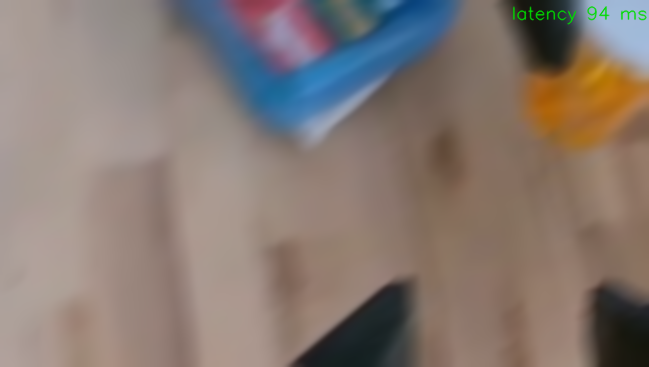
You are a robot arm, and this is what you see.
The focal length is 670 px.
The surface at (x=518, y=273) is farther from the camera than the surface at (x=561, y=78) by 191mm.
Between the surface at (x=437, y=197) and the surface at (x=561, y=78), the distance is 204mm.
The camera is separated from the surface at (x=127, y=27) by 399mm.
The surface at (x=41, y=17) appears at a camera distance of 396mm.
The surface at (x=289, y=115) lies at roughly 364mm from the camera.
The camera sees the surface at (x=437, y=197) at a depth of 387mm.
